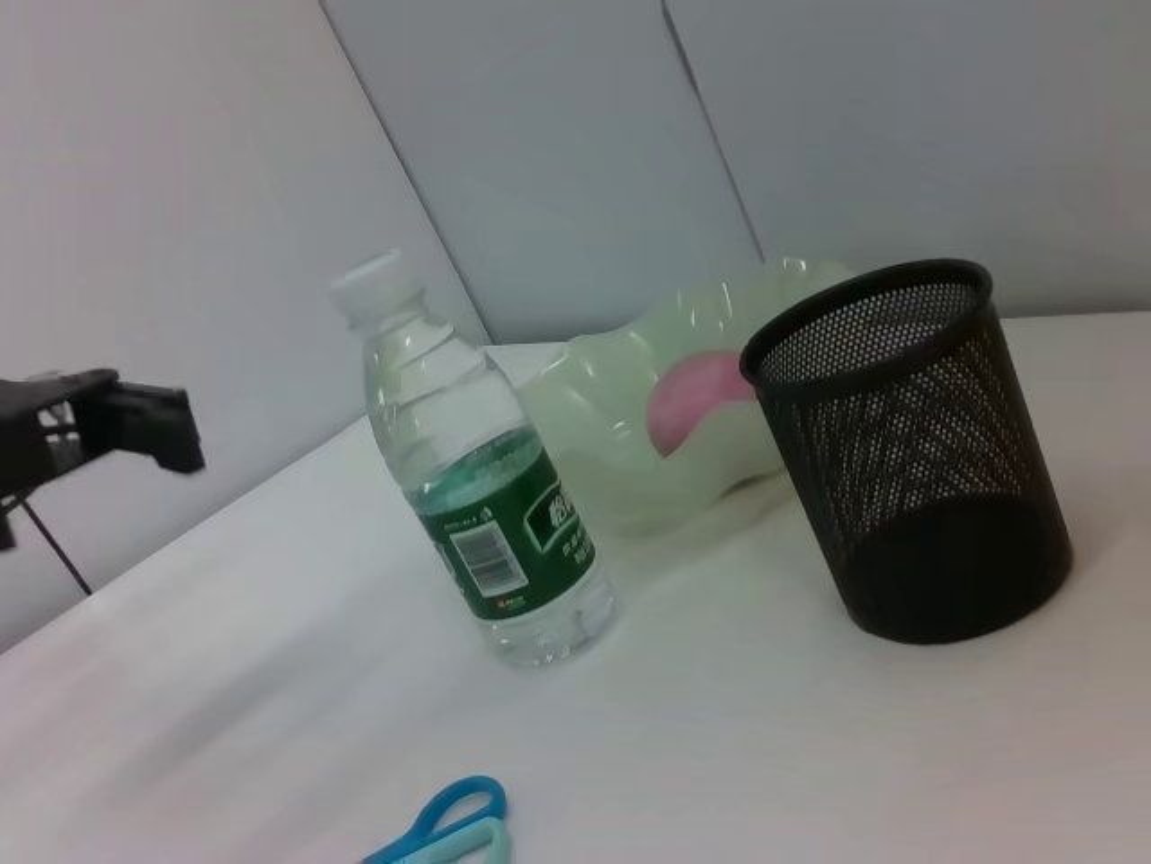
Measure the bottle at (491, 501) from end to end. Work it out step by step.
True size ≈ 17.8 cm
Edge pixels: (361, 267), (575, 652)
Apparent size = √((575 − 361)² + (652 − 267)²) = 440 px
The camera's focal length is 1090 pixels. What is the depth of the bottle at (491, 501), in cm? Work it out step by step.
Distance = focal length × true size / apparent size = 1090 × 17.8 / 440 = 44.1 cm
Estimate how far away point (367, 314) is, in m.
0.407
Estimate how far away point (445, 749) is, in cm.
43.3
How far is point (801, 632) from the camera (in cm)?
40.0
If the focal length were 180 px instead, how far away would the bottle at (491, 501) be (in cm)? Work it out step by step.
Distance = focal length × true size / apparent size = 180 × 17.8 / 440 = 7.3 cm
